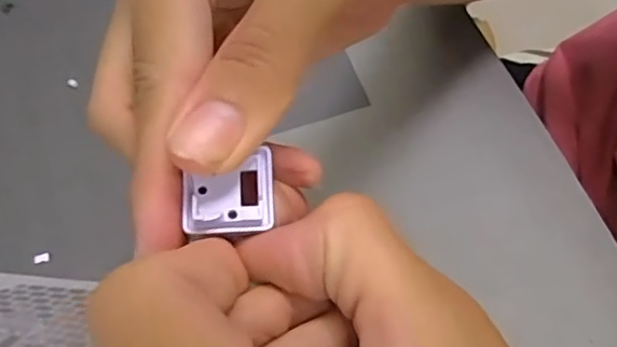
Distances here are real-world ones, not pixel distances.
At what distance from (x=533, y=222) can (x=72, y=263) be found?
0.737ft

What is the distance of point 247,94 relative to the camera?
0.133m

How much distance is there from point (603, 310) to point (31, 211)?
280mm

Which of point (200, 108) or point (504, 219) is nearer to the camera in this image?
point (200, 108)

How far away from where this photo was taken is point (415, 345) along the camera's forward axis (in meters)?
0.109

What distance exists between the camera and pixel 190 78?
13.8cm

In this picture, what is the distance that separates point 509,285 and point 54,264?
8.44 inches

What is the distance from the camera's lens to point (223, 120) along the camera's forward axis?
0.430 feet

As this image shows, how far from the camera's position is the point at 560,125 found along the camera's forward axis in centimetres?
46.6

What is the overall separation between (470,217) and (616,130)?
0.198 meters

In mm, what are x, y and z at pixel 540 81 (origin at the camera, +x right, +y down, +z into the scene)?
(194, -77, 492)

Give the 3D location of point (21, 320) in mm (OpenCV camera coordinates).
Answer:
(-126, 65, 283)

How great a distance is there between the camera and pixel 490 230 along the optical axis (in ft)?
0.987

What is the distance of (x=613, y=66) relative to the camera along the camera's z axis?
440mm

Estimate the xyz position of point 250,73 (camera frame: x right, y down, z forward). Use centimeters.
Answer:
(-1.2, -2.2, 13.3)

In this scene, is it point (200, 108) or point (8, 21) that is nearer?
point (200, 108)

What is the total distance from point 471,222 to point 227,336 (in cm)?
22.8

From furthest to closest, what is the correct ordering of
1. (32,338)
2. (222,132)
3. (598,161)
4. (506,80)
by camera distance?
1. (598,161)
2. (506,80)
3. (32,338)
4. (222,132)

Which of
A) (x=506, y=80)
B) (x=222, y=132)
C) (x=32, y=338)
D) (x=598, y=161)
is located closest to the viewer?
(x=222, y=132)

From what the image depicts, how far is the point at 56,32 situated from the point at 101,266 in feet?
0.471

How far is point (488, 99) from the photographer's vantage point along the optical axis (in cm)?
33.5

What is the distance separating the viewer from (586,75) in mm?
457

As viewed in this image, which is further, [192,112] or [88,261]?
[88,261]
